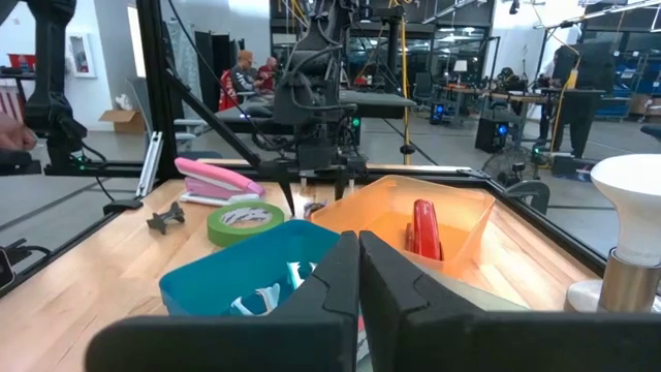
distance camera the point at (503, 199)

The camera is 0.683 meters from the point at (503, 199).

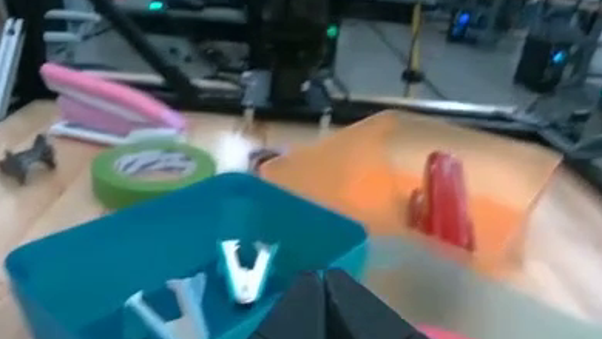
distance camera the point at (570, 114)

The camera is 2.675 meters from the point at (570, 114).

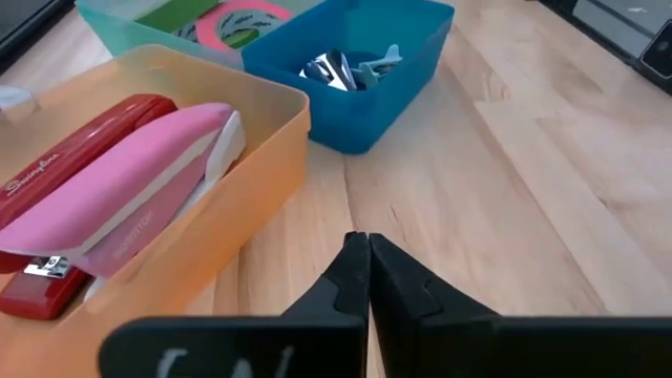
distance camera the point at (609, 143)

The camera is 0.273 meters from the point at (609, 143).

